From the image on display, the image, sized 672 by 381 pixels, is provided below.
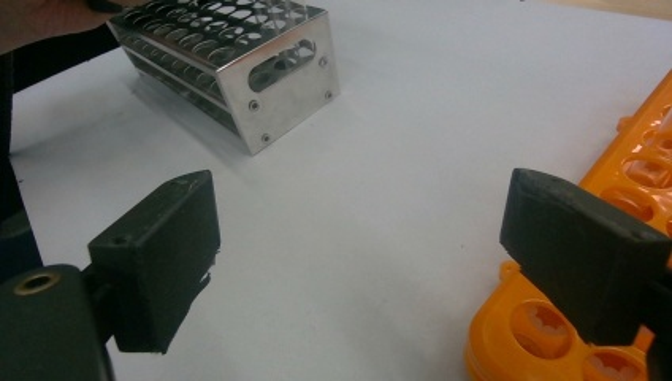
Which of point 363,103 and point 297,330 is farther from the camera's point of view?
point 363,103

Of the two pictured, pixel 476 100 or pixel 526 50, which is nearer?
pixel 476 100

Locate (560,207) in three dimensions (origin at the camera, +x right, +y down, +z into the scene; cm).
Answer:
(5.0, 0.4, 7.5)

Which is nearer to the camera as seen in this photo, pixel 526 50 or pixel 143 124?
pixel 526 50

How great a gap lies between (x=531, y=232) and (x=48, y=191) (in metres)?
0.357

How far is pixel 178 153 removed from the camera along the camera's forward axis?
29.3cm

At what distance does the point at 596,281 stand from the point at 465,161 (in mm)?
172

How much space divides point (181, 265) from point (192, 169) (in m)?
0.218

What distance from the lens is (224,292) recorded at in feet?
0.643

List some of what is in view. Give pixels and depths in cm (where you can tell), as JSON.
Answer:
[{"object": "metal rack", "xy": [262, 72], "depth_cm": 25.3}, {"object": "orange rack", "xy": [571, 334]}]

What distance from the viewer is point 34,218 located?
269mm

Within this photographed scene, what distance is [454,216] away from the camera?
20.4 cm

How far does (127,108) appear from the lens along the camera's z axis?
1.177 ft

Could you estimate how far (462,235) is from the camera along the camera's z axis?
0.639 feet

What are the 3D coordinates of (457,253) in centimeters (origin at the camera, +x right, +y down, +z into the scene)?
(6.6, 3.4, 18.8)

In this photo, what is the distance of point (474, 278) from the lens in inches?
6.95

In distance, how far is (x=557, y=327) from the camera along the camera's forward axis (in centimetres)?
11.3
